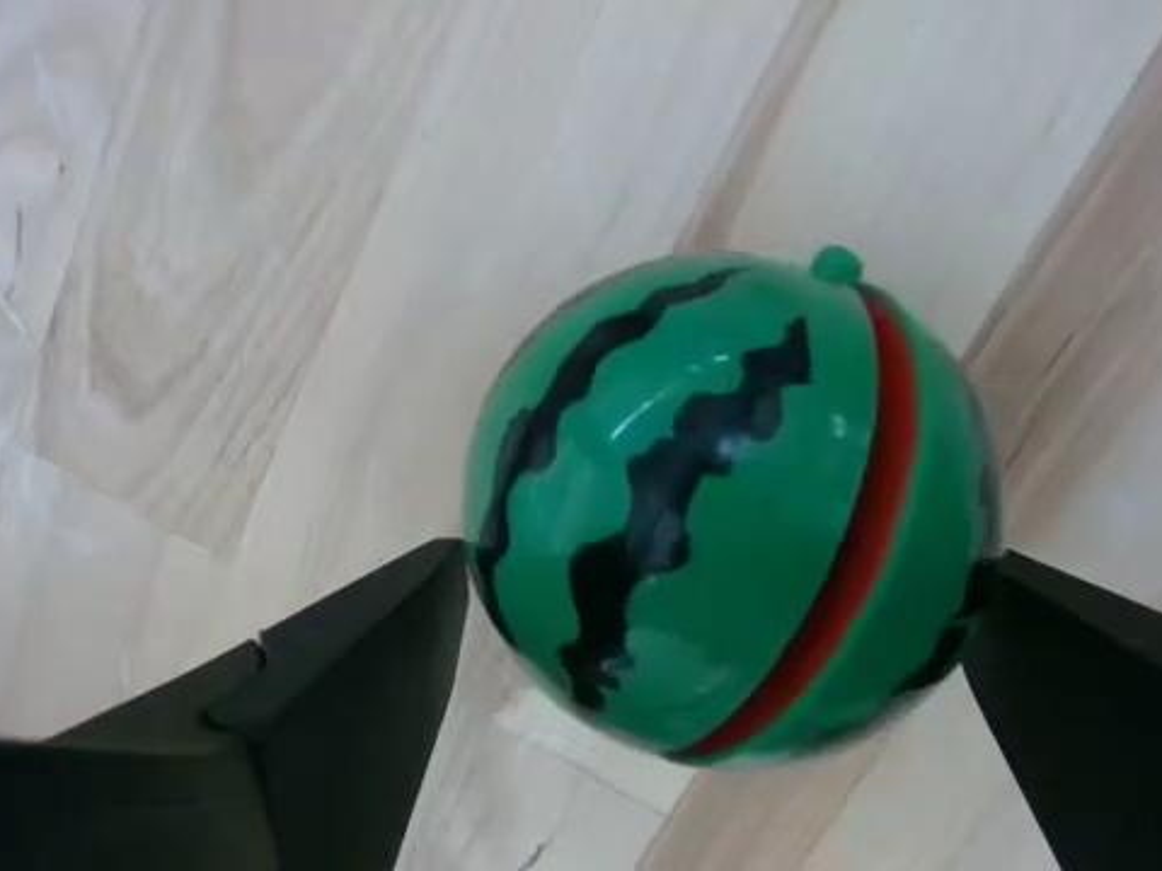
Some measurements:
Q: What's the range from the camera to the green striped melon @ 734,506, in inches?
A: 3.0 in
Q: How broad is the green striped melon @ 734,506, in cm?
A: 6.0 cm
